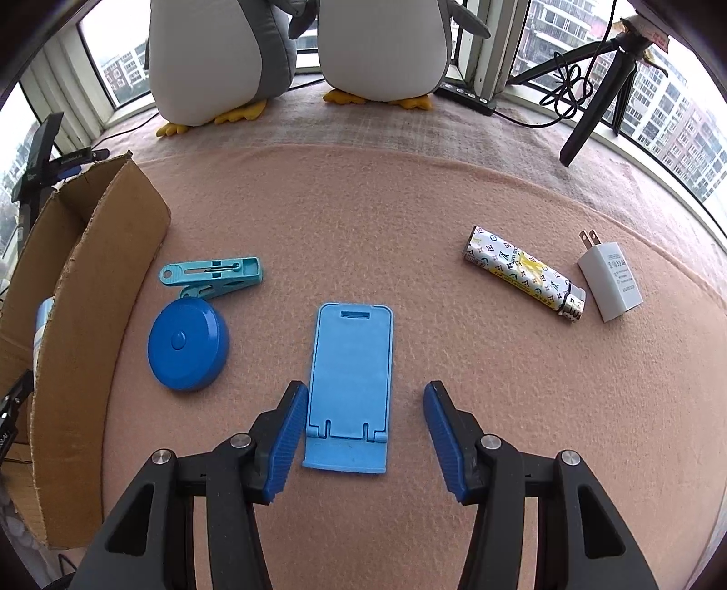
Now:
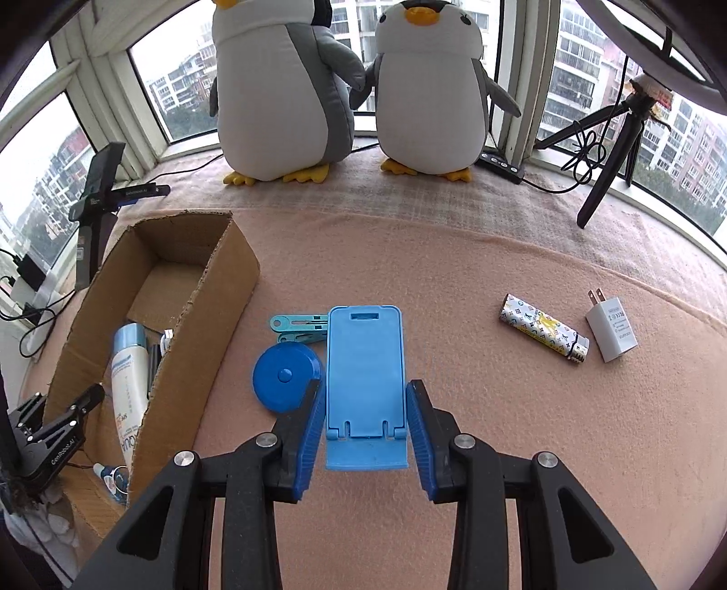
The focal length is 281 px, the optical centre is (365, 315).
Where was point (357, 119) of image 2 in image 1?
[301, 56]
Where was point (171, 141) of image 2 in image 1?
[117, 106]
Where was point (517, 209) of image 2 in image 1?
[487, 138]
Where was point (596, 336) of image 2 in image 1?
[592, 287]
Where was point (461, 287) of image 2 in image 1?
[412, 218]
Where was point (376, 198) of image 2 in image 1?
[314, 127]
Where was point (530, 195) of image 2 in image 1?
[503, 127]
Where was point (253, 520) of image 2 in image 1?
on the gripper
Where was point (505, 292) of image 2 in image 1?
[472, 224]
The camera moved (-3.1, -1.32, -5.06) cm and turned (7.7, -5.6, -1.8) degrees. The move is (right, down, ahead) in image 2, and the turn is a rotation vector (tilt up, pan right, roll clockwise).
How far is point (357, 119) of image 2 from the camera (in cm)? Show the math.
Match in image 1: (301, 56)
Lens distortion: too large to triangulate
Depth by eye ≈ 34.2 cm
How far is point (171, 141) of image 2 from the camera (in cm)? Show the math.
Match in image 1: (117, 106)
Lens distortion: too large to triangulate
Depth by eye ≈ 42.2 cm
